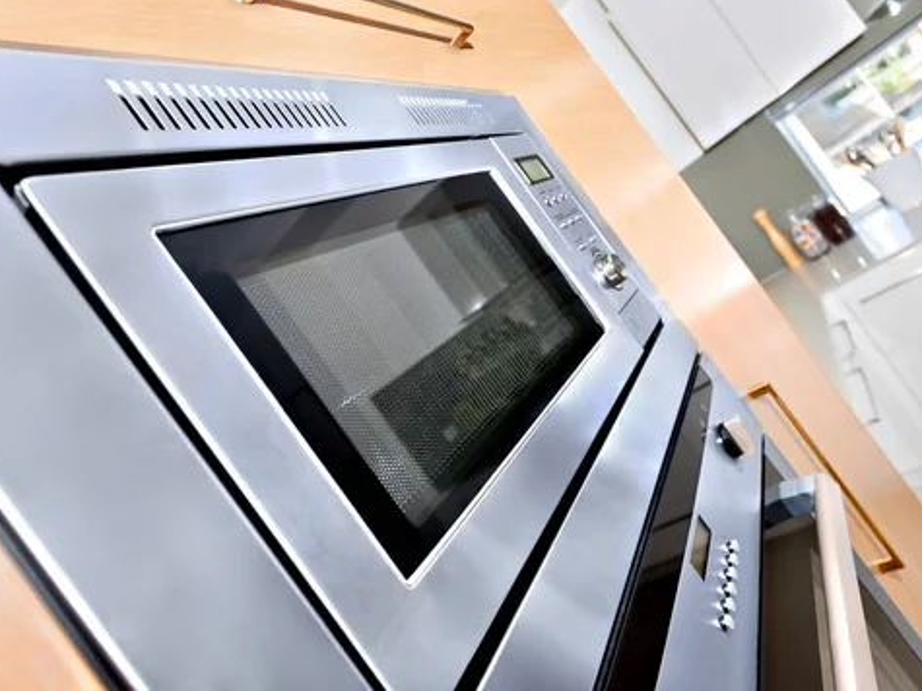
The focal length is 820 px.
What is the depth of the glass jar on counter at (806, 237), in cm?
319.7
